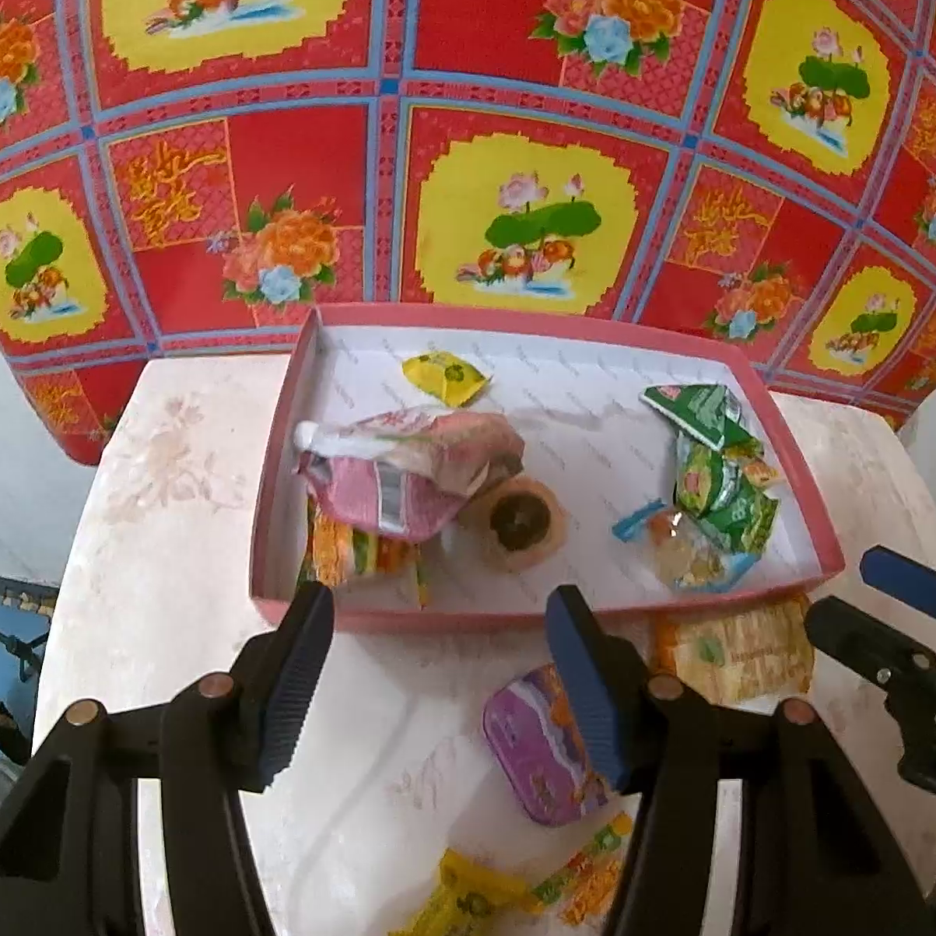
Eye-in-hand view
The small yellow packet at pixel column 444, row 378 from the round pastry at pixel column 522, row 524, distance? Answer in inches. 3.4 inches or so.
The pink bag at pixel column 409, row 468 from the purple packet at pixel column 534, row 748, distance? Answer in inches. 4.2 inches or so.
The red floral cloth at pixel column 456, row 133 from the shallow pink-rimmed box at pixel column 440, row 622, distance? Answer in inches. 8.2 inches or so.
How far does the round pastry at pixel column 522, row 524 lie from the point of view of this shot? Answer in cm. 20.3 centimetres.
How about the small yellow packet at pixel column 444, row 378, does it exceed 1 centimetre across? yes
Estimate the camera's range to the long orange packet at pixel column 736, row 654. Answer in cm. Around 16.0 centimetres.
